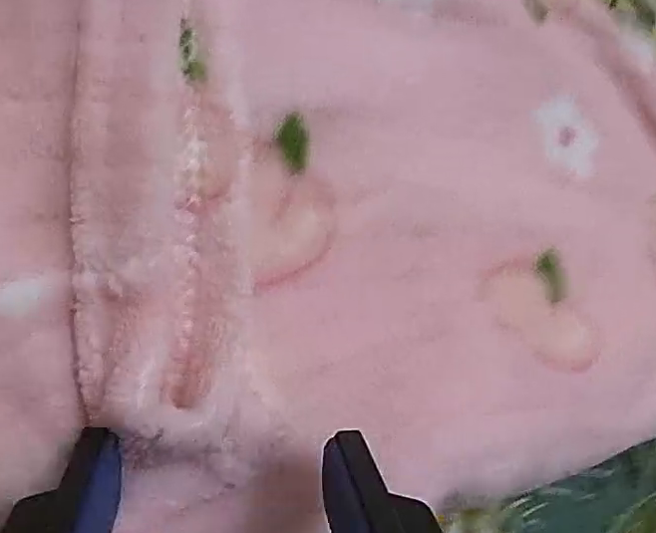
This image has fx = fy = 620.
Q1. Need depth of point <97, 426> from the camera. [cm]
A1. 11.1 cm.

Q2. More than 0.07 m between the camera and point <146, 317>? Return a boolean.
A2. True

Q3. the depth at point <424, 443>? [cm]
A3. 15.8 cm.

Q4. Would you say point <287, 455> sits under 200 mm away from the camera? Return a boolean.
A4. True

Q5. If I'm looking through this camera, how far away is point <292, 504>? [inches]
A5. 5.4 in.

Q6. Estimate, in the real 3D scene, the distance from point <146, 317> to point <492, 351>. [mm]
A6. 109 mm.

